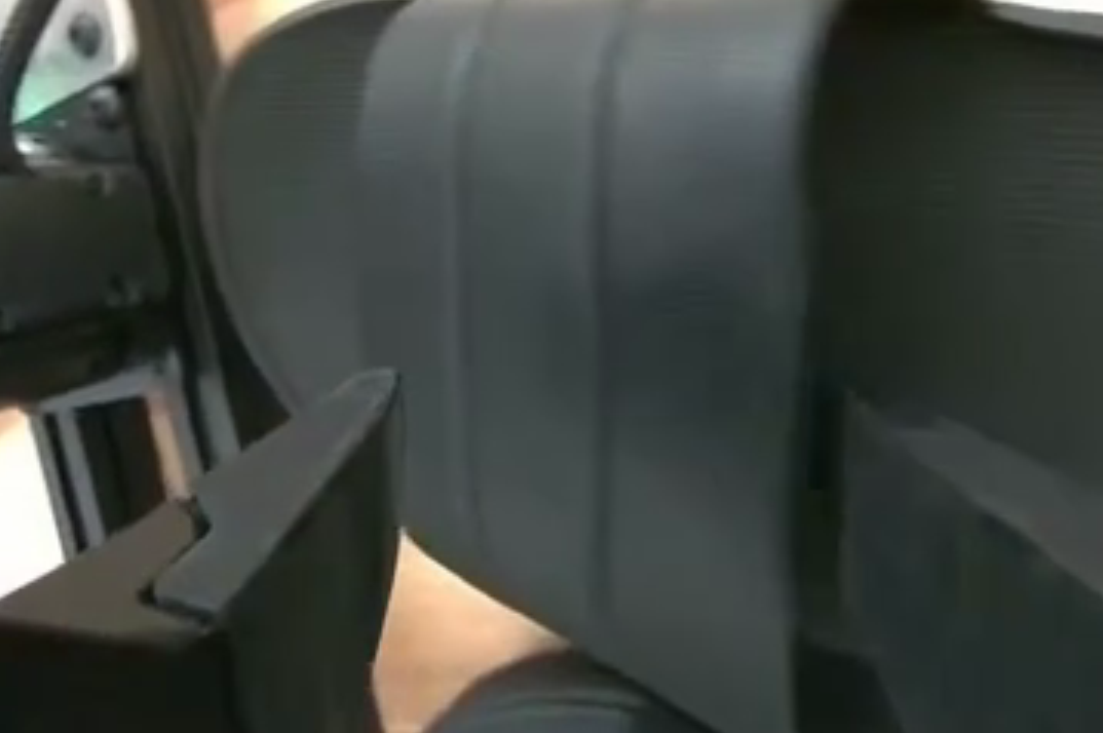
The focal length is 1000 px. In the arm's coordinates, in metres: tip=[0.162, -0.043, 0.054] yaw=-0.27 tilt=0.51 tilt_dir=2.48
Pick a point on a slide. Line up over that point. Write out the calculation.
Slide: at (697, 294)
Going straight down, the gripper lands at: (634, 398)
Offset right in the picture ≈ 0.009 m
Offset up in the picture ≈ 0.014 m
Picture right, in the arm's axes = (cos(yaw), sin(yaw)) = (cos(-0.27), sin(-0.27)) = (0.964, -0.267)
Picture up, in the arm's axes = (-sin(yaw), cos(yaw)) = (0.267, 0.964)
Move = offset right × picture right + offset up × picture up = 0.009 × (0.964, -0.267) + 0.014 × (0.267, 0.964) = (0.012, 0.011) m
Goal = tip + move = (0.162, -0.043) + (0.012, 0.011) = (0.174, -0.032) m
Distance to move = √(0.012² + 0.011²) = 0.016 m
Lined up before the move (within 0.02 m)? 0.016 < 0.02, so yes
